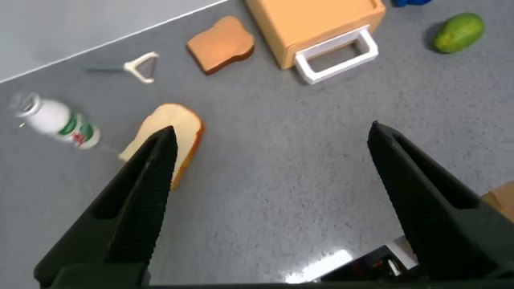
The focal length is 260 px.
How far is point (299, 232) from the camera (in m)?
0.423
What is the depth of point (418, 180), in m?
0.085
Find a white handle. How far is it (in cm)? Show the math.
Position in the image: (366, 44)
Edges: (298, 70), (374, 41)
Span in the image = sqrt((374 - 298)^2 + (70 - 41)^2) = 81 px
Physical span: about 15.2 cm
Depth = focal length * physical span / span in the image = 260 * 15.2 / 81 = 48.8 cm
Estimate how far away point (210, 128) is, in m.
0.474
